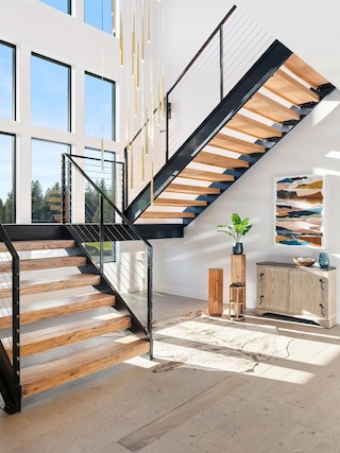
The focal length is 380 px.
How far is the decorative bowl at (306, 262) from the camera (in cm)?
510.0
